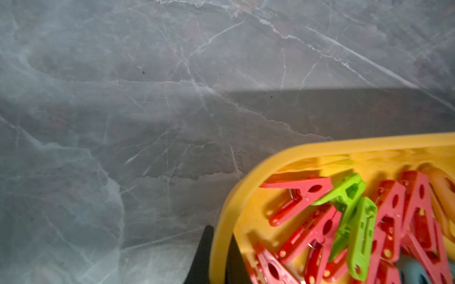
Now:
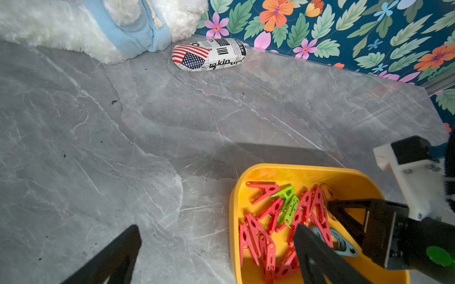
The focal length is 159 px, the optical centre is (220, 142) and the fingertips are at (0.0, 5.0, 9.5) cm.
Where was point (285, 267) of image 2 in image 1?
out of view
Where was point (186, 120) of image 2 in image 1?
[123, 63]
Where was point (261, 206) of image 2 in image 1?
[292, 225]
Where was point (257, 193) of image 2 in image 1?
[280, 197]
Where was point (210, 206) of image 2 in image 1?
[183, 236]
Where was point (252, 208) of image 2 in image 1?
[271, 230]
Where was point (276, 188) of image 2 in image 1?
[324, 185]
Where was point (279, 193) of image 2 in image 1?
[331, 196]
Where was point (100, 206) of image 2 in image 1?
out of view
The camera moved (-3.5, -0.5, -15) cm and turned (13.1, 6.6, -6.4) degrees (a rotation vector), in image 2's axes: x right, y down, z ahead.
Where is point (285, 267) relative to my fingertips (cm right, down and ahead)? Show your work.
Match in image 1: out of view, so can't triangulate
Estimated depth ≈ 22.0 cm
Right of the camera ≈ 9.1 cm
Down from the camera ≈ 16.2 cm
From the fingertips = (right, down, depth) - fingertips = (9.1, 16.2, 22.0) - (0.0, 5.0, 9.5) = (9.1, 11.2, 12.5) cm
If I closed now, would that point be between the fingertips? no
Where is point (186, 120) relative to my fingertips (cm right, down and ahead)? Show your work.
Match in image 1: (123, 63)
Lens distortion: small
Without the rotation = (123, 63) rotated by (-13.1, -6.6, 6.4) degrees = (114, 90)
Shift in x = 114 - 186 = -72 px
Pixels from centre = 114 - 220 = -106 px
Depth = (focal length · move right - pixels from centre · move ahead) / shift = (159 · (-3.5) - (-106) · (-15)) / (-72) = (-556.5 - 1590) / (-72) = -2146.5 / (-72) = 29.8 cm
Right of the camera ≈ -6.3 cm
Down from the camera ≈ -3.9 cm
From the fingertips = (right, down, depth) - fingertips = (-6.3, -3.9, 29.8) - (0.0, 5.0, 9.5) = (-6.3, -8.9, 20.3) cm
If I closed now, would that point be between the fingertips? no
